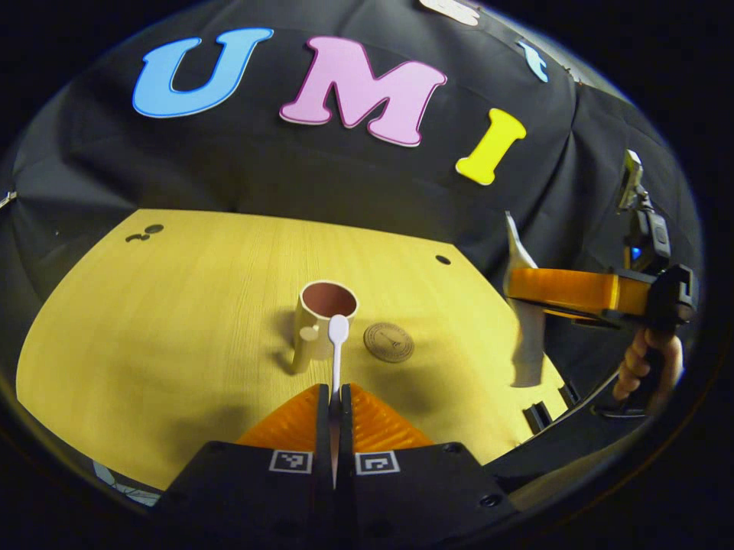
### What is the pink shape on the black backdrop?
It is a large letter M.

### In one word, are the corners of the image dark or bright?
Dark

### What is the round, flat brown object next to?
It is next to the mug on the table.

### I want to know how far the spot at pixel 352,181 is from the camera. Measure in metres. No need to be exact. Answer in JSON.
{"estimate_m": 0.60}

